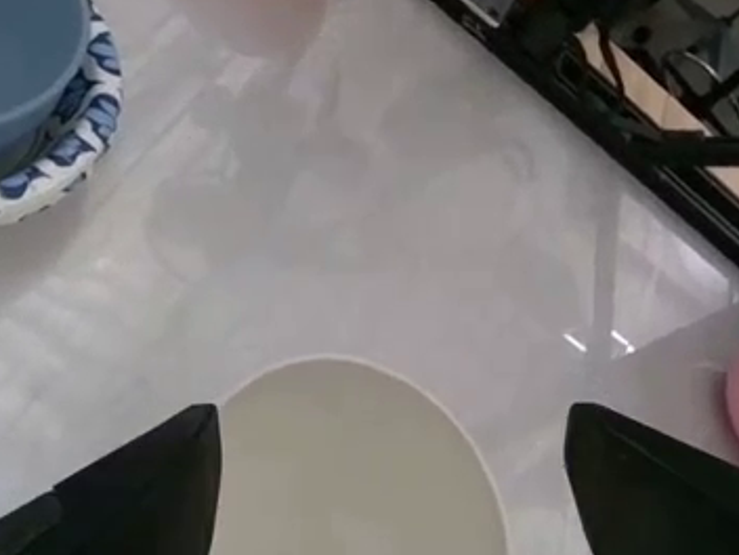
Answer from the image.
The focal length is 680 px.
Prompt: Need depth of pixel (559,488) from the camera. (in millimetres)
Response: Its depth is about 424 millimetres.

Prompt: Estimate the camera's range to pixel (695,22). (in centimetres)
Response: The camera is 289 centimetres from pixel (695,22).

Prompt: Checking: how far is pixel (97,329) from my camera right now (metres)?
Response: 0.32 metres.

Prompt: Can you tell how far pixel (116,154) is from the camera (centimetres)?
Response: 37 centimetres.

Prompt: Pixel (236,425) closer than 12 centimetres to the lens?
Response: nope

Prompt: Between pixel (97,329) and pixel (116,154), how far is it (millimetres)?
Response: Approximately 108 millimetres.

